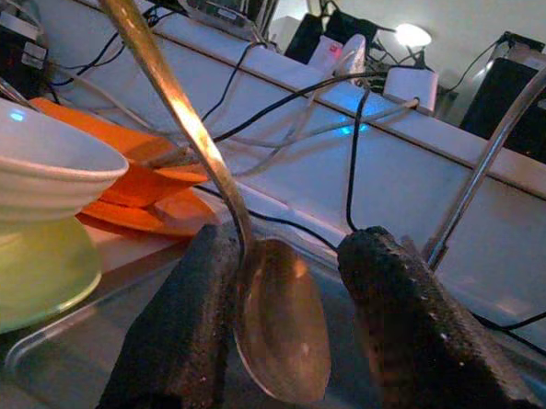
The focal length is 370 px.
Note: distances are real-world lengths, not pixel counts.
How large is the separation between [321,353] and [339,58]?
0.535m

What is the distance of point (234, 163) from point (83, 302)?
415mm

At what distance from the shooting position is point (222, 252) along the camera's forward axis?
8.5 cm

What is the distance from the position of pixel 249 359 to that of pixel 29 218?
0.145 m

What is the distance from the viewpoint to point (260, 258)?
12.2 cm

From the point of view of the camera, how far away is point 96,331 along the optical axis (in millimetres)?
193

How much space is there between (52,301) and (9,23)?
58.7cm

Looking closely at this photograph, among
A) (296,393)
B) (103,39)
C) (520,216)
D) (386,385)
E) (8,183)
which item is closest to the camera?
(386,385)

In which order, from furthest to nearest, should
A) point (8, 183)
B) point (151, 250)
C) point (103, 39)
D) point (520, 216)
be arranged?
point (103, 39), point (520, 216), point (151, 250), point (8, 183)

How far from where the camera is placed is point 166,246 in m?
0.338

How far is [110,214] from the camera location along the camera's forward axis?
0.339 meters

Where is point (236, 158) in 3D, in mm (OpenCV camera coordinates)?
(-61, -75, 601)

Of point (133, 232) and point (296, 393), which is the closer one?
point (296, 393)

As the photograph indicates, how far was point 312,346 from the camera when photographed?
0.401ft

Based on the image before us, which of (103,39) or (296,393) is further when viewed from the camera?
(103,39)

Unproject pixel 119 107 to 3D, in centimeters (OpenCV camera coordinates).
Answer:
(-25.9, -16.3, 61.2)

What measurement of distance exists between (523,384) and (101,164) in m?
0.259

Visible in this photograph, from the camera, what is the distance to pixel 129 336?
0.067 meters

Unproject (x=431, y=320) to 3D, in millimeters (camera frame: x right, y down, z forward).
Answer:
(29, 21, 67)

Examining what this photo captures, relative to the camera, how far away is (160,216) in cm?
39.1

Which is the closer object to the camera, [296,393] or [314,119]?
[296,393]

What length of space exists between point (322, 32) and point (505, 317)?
52.5 centimetres

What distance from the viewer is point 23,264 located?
0.208 meters
